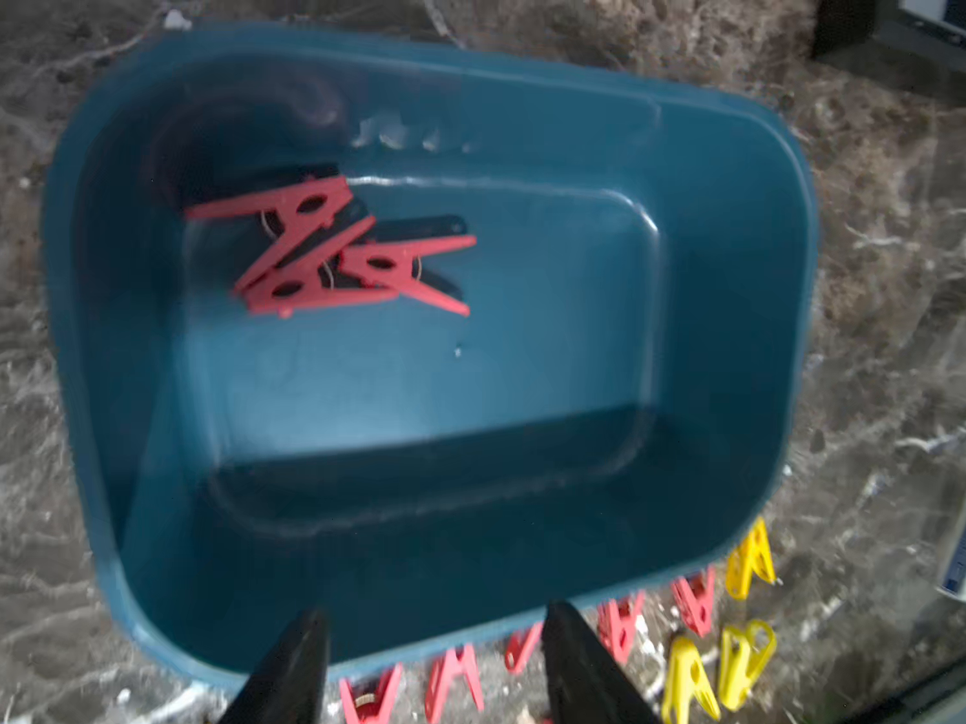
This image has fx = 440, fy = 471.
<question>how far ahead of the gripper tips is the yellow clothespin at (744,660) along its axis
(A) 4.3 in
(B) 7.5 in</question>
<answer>A</answer>
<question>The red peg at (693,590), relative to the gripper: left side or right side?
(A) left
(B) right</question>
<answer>B</answer>
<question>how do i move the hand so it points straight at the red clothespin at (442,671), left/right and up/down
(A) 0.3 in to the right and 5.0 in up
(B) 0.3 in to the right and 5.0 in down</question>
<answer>B</answer>
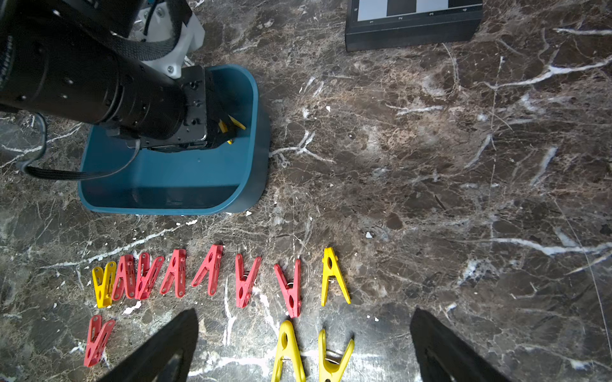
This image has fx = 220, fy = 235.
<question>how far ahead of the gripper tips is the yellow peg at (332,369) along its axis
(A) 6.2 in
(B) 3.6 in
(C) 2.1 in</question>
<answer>C</answer>
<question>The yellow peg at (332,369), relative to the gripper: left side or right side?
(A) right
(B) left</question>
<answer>A</answer>
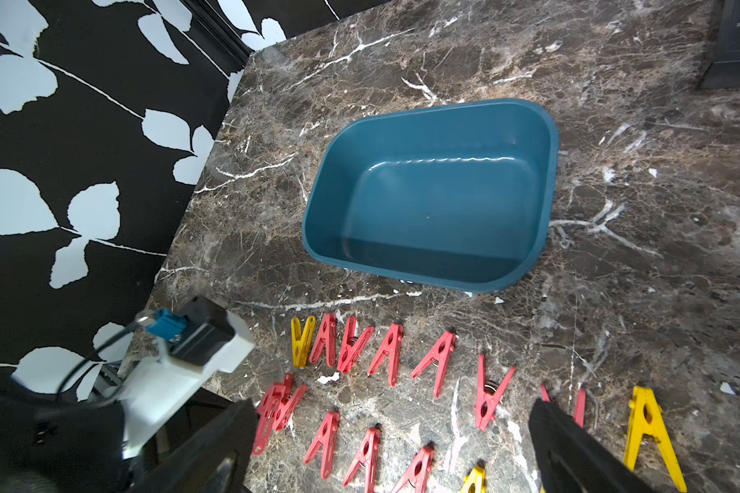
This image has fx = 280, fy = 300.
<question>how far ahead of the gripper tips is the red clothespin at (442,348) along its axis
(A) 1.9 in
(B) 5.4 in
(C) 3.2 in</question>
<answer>B</answer>
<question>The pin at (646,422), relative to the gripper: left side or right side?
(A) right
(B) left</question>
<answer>A</answer>
